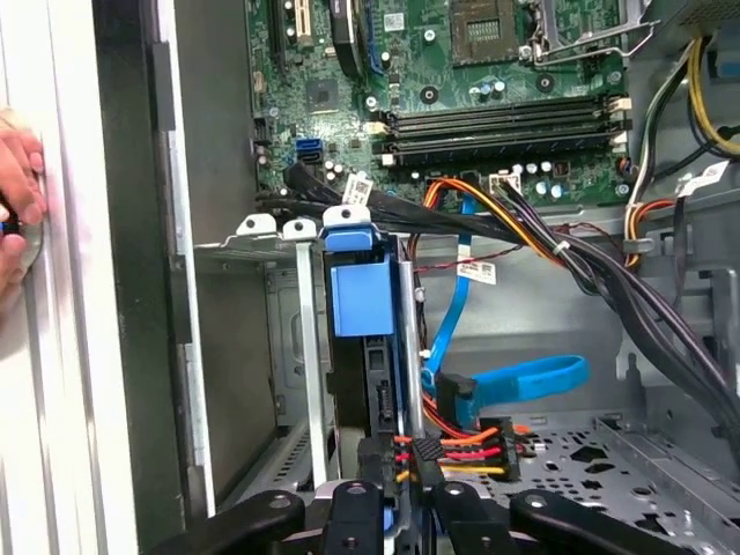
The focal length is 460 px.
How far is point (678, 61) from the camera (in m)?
0.30
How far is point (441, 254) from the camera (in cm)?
32.1
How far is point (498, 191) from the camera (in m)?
0.27
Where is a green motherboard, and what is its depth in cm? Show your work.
Pixel: (448, 60)
Edge pixels: (253, 102), (608, 102)
Size in the image = 608 - 253 = 355 px
Real size: about 23.0 cm
Depth = focal length * real size / size in the image = 460 * 23.0 / 355 = 29.8 cm
